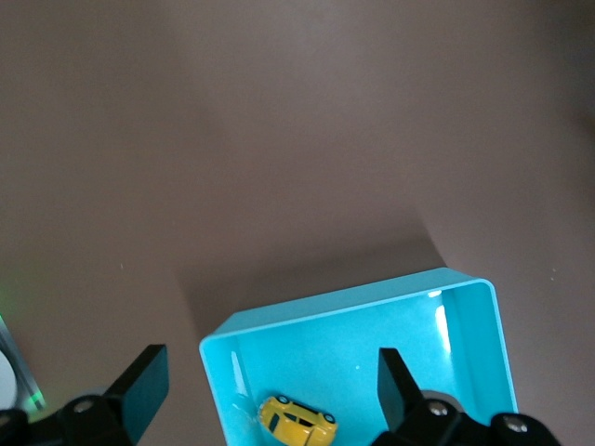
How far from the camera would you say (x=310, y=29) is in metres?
0.442

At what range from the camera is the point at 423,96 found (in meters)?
0.444

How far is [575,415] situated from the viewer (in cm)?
47.7

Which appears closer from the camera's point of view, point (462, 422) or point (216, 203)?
point (462, 422)

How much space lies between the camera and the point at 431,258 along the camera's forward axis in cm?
46.5

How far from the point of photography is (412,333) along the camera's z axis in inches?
18.71

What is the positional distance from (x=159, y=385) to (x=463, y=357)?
0.443 m

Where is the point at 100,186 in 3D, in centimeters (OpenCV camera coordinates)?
(-26.6, -5.1, 47.8)

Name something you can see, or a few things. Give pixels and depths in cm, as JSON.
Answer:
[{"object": "car", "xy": [297, 420], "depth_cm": 46.3}]

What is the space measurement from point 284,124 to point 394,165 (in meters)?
0.148

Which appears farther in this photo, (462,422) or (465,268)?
(465,268)

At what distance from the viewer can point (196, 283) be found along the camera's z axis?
0.486m

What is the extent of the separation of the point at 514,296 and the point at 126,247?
51.8 cm

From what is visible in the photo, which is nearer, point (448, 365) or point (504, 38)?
point (504, 38)

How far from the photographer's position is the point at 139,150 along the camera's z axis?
470 millimetres

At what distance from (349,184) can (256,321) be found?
20.5 cm

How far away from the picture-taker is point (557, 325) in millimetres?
466

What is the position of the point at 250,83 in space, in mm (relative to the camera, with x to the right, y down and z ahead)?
(-62, -179, 453)
